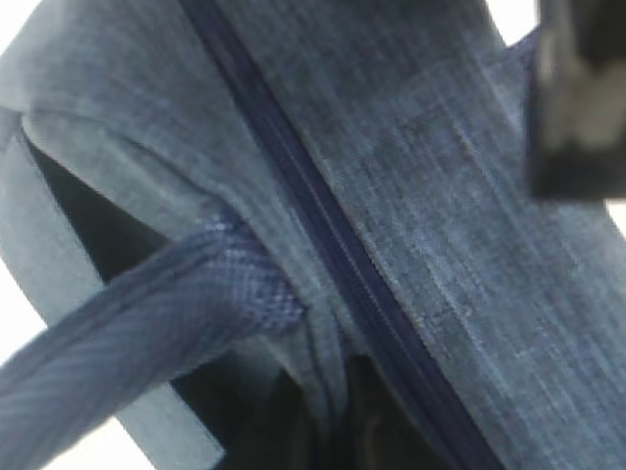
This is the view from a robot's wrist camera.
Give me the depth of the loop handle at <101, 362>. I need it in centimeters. 9.3 centimeters
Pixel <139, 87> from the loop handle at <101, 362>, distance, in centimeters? 4.2 centimeters
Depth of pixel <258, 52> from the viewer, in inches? 3.7 inches
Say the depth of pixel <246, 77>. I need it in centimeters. 9.4 centimeters
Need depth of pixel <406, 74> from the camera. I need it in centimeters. 9.1 centimeters
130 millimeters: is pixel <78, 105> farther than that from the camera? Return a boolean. false
